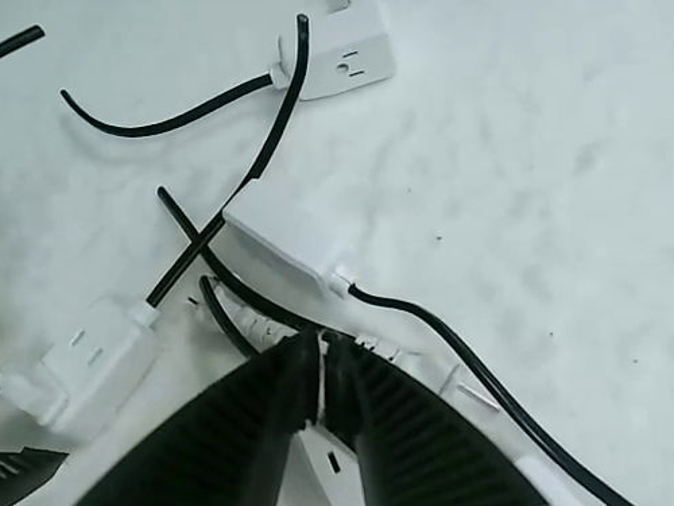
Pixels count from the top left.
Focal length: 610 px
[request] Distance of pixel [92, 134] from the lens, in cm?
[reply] Roughly 30.9 centimetres from the viewpoint.
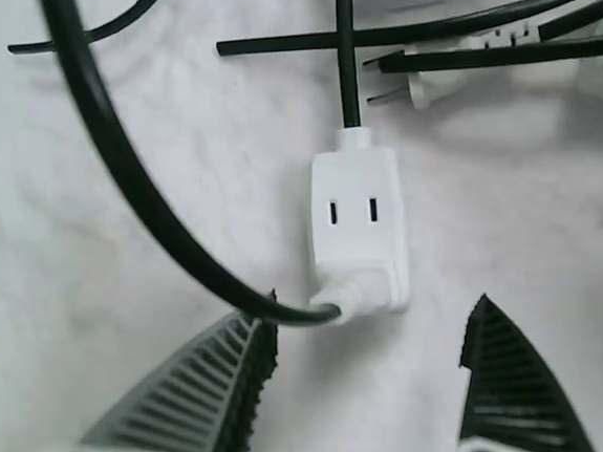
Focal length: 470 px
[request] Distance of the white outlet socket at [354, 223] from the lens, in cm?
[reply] Roughly 14.9 centimetres from the viewpoint.
